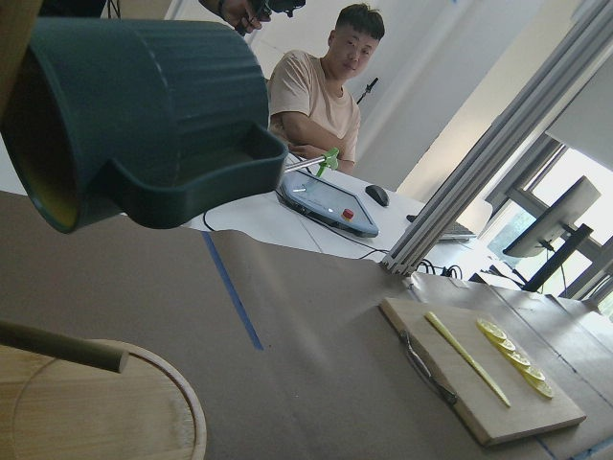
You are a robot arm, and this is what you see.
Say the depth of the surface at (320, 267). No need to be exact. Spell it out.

Six hundred seventy-nine millimetres

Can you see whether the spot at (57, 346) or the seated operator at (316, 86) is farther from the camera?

The seated operator

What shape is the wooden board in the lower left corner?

The wooden board in the lower left is round.

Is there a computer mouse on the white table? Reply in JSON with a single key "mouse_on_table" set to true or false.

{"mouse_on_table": true}

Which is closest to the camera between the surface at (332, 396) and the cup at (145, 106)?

The cup at (145, 106)

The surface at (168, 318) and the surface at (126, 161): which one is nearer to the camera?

The surface at (126, 161)

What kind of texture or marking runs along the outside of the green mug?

Ridged grooves

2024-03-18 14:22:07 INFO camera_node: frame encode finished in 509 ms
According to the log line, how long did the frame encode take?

The frame encode took 509 ms.

